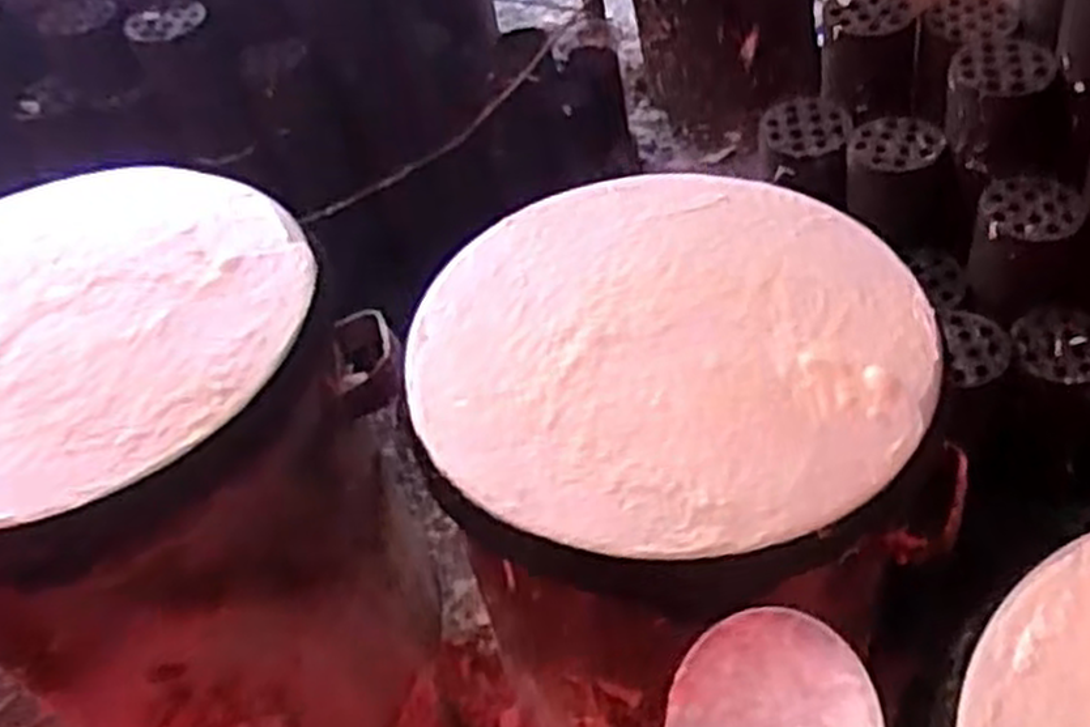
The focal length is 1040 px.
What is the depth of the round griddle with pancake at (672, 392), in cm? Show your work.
Edges: (404, 368), (941, 368)
True size ≈ 39.5 cm
Size in pixels = 941 − 404 = 537 px
Depth = focal length × true size ÷ size in pixels = 1040 × 39.5 ÷ 537 = 76.5 cm
